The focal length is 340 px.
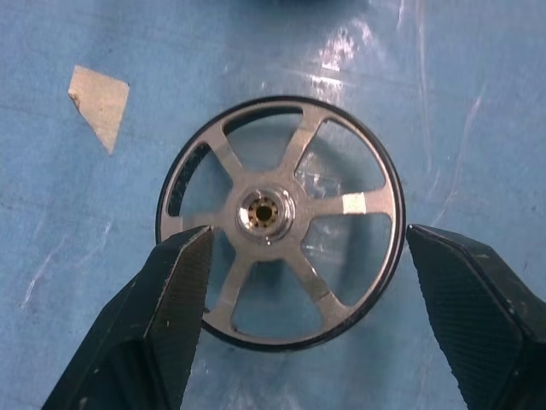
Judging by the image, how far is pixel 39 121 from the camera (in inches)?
5.41

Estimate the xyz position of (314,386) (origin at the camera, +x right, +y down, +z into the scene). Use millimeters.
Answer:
(17, 72, 135)

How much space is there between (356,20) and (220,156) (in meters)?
0.085

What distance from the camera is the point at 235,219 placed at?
0.109 metres

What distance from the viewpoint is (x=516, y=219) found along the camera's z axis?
0.447 ft

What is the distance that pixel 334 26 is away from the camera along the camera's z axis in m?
0.139

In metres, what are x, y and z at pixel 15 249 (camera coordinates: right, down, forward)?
(-0.107, 0.017, 0.137)

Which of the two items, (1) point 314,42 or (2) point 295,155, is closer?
(2) point 295,155

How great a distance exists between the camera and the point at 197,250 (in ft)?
0.290

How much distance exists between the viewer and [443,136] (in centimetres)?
13.7

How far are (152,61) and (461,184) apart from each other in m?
0.138

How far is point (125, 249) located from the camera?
13.6 centimetres

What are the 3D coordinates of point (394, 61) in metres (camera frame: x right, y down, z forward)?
(0.051, -0.061, 0.138)

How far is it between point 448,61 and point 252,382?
0.509ft

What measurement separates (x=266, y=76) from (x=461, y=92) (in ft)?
0.267

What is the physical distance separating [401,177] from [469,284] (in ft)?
0.233

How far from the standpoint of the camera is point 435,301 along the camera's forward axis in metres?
0.087

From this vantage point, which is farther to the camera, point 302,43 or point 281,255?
point 302,43

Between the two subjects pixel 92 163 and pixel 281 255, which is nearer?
pixel 281 255

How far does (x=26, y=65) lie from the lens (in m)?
0.138
